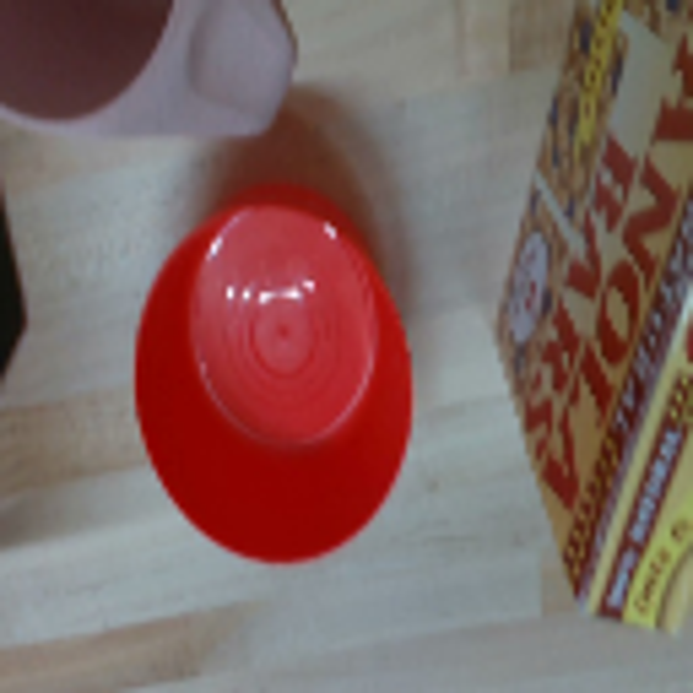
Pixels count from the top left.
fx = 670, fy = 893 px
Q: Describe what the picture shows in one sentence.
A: A glossy red bowl sits upside down on a light wooden surface, with a granola bar box to the right, a pale mug-like object at the top left and a bit of something black at the left edge.
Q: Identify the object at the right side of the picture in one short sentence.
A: It is a box of granola bars.
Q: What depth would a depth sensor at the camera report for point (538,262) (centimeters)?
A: Approximately 27.3 centimetres.
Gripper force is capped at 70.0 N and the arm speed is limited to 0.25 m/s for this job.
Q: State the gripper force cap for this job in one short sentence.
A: The gripper force is capped at 70.0 N.
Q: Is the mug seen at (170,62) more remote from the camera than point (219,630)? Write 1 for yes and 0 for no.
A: 0
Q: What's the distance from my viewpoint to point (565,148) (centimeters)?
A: Approximately 26.0 centimetres.
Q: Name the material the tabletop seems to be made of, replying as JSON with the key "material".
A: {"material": "wood"}
